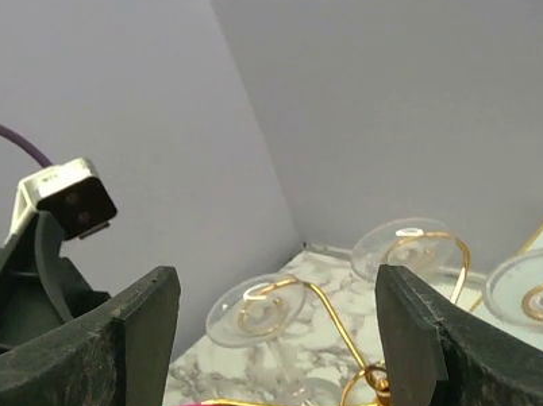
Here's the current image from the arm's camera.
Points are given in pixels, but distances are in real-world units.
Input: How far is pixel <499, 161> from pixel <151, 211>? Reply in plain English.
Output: The actual distance between pixel <499, 161> and pixel <151, 211> is close to 0.544 m.
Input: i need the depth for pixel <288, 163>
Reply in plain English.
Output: Measured from the camera, pixel <288, 163> is 1.030 m away.
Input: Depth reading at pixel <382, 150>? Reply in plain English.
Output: In camera coordinates, pixel <382, 150> has a depth of 0.846 m.
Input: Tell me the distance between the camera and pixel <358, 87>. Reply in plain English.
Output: The range from the camera to pixel <358, 87> is 0.813 m.
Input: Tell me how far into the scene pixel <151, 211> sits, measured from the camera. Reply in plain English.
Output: As far as I can tell, pixel <151, 211> is 0.891 m from the camera.
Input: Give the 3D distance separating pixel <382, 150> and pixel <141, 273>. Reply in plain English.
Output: Pixel <382, 150> and pixel <141, 273> are 0.442 m apart.
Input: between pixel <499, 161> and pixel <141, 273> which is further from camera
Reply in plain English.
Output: Checking pixel <499, 161> against pixel <141, 273>, the farther from the camera turns out to be pixel <141, 273>.
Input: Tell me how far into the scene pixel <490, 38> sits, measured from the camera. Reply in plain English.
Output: Pixel <490, 38> appears at a camera distance of 0.634 m.
